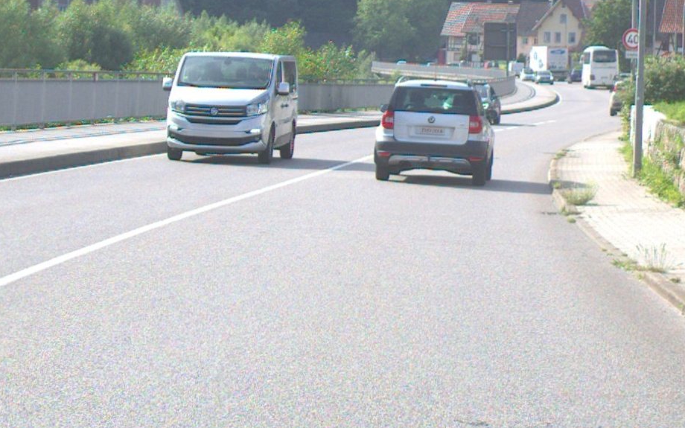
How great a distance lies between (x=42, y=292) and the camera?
55.0ft

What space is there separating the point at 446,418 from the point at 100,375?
2035 mm

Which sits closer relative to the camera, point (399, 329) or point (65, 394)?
point (65, 394)

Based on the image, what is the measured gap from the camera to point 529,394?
12.4 meters

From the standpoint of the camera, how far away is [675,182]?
3550 cm

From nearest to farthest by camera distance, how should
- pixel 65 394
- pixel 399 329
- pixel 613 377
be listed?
pixel 65 394, pixel 613 377, pixel 399 329

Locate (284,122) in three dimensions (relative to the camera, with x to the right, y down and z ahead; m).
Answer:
(-1.03, -1.61, 45.24)

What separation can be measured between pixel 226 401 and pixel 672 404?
2156mm

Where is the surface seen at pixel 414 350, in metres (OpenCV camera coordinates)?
(0.40, 0.75, 14.24)

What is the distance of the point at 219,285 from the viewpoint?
17786mm

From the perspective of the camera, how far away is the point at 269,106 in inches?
1775

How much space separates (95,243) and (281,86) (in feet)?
80.3

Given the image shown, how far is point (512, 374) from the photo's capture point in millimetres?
13205

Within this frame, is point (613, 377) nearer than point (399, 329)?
Yes

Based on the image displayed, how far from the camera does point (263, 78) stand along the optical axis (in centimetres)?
4533

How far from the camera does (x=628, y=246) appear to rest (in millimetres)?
24082

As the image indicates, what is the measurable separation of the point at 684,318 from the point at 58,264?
474 centimetres

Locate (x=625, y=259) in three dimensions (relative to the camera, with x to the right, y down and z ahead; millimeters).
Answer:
(2444, 389, 22093)

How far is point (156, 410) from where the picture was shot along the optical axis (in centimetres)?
1122

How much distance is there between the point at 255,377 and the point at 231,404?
3.68ft

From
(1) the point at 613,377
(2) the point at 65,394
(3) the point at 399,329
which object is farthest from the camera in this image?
(3) the point at 399,329

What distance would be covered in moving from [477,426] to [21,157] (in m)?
25.3
